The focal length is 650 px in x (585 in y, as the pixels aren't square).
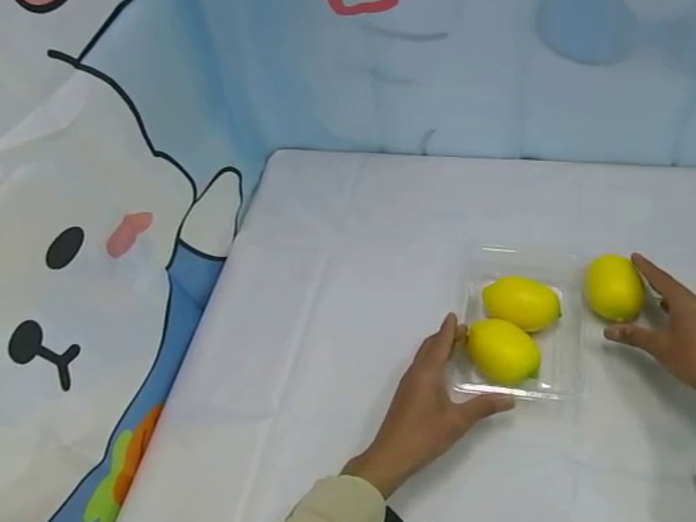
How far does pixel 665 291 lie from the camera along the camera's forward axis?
0.572 m

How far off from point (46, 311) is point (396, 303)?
13.09 inches

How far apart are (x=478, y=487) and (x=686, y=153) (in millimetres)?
488

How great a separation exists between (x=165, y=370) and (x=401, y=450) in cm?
26.1

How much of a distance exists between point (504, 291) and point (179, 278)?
0.332 meters

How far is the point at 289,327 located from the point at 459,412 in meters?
0.227

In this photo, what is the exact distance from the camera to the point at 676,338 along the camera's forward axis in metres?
0.535

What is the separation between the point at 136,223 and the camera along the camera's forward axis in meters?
0.610

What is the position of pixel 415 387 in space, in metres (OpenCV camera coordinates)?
(0.058, 0.119, 0.556)

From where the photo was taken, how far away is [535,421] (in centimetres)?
59.9

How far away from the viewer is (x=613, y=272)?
621 mm

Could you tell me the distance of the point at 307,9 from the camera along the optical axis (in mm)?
627

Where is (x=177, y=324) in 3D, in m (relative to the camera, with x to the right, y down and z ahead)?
(-0.169, 0.069, 0.681)

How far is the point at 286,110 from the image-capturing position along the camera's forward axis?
0.787 meters

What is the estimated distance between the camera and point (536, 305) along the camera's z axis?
61.7cm

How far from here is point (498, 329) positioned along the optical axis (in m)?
0.609

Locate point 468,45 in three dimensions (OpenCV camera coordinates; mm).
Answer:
(123, -244, 634)
